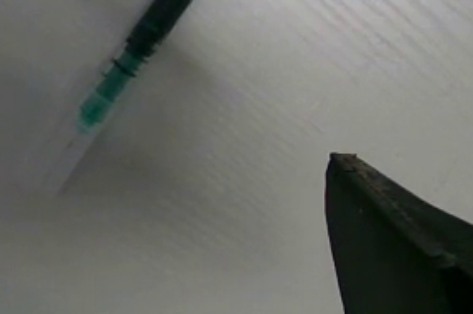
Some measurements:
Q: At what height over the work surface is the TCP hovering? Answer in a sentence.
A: The drop is 0.065 m.
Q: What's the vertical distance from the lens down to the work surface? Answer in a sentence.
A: The camera is at 0.202 m.
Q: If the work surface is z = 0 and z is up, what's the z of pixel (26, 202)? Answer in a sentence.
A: Its height is 0.000 m.
